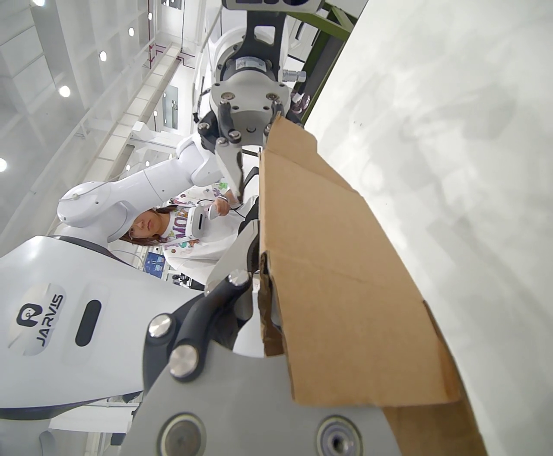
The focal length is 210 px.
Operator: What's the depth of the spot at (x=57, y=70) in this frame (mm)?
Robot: 3326
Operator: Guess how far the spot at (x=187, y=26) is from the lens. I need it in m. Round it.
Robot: 5.03
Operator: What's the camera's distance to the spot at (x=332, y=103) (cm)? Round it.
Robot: 45
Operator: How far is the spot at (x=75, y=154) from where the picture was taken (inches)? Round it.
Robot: 164
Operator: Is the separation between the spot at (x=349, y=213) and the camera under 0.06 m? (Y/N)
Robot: N.
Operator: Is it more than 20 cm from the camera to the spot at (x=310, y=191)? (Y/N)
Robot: N.
